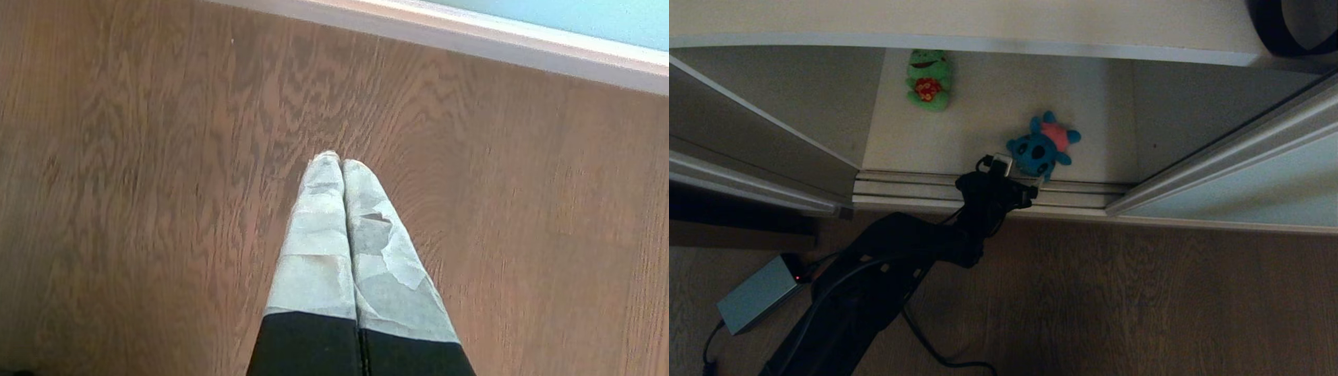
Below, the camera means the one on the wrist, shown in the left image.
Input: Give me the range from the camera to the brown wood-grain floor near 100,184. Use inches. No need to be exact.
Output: 21 inches
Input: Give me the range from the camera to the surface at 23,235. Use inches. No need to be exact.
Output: 21 inches
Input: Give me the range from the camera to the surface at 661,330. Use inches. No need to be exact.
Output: 25 inches
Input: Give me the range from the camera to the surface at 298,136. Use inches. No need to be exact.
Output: 23 inches
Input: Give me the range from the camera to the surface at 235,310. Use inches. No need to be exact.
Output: 22 inches
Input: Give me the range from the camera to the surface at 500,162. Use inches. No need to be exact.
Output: 24 inches
